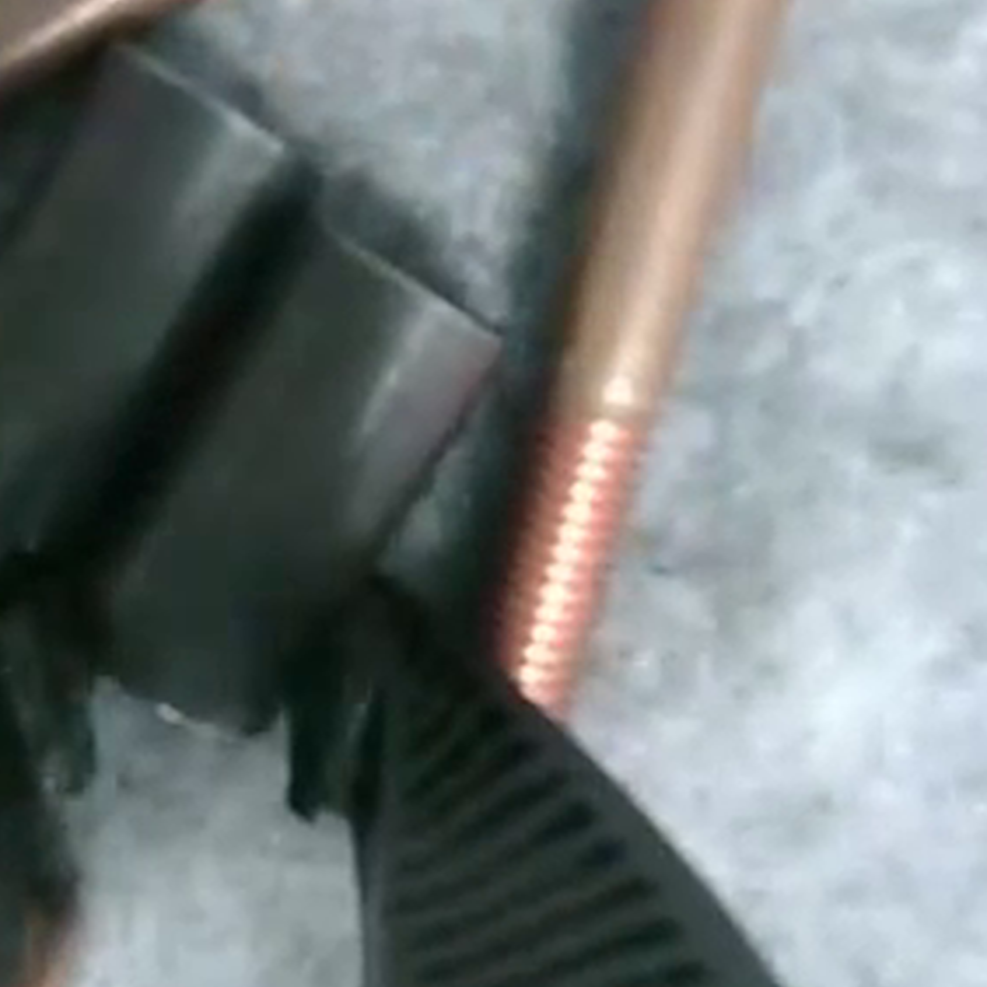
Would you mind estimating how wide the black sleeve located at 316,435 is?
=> Something like 17 mm.
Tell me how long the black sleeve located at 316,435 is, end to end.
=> I'd put the black sleeve located at 316,435 at 36 mm.
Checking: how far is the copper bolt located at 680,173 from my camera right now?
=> The camera is 118 mm from the copper bolt located at 680,173.
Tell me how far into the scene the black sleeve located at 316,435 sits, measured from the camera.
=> I'd estimate 116 mm.
